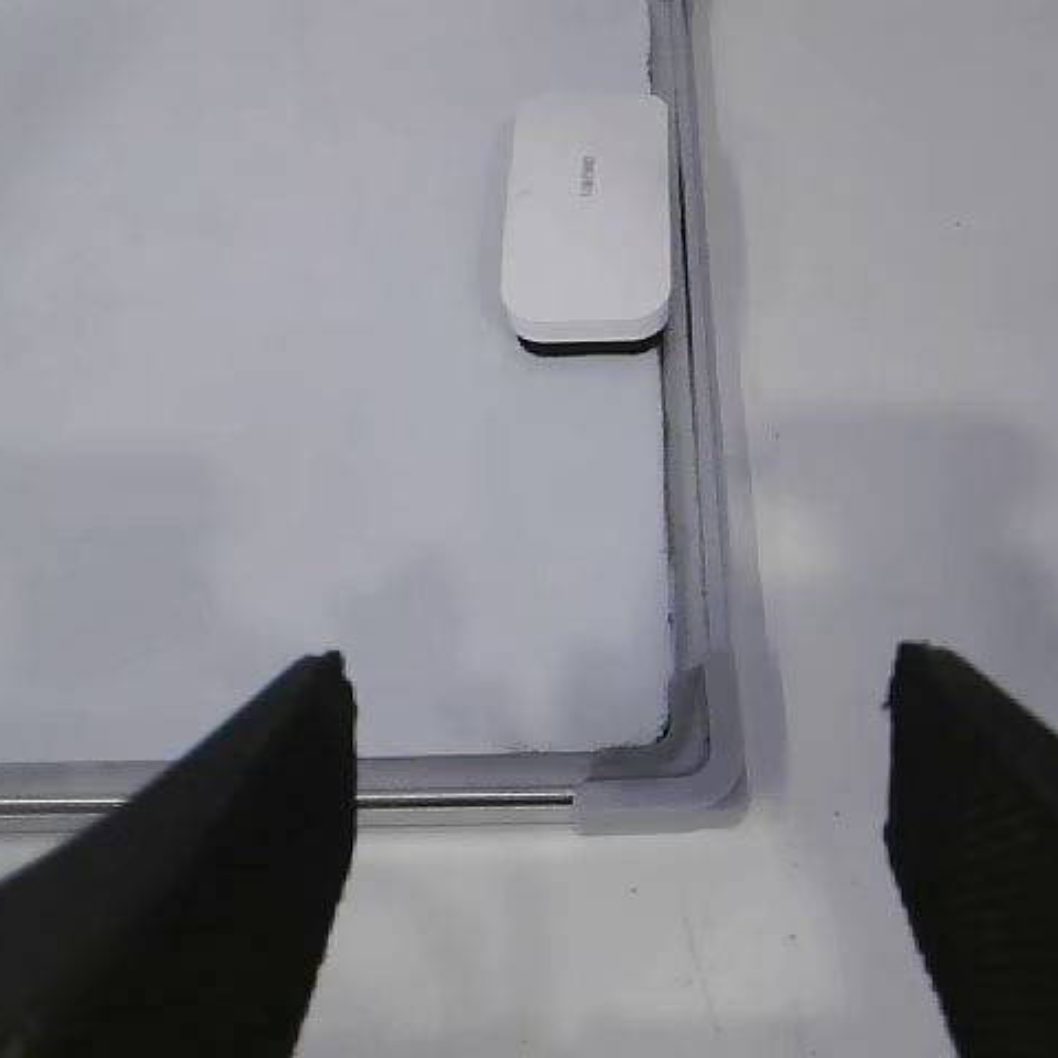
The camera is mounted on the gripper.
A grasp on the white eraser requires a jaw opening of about 6.0 cm.
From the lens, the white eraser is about 37.8 cm away.
